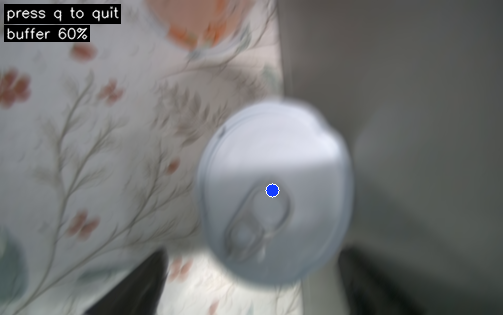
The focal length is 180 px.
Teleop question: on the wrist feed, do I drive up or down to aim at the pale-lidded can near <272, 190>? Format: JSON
{"estimate": "up"}
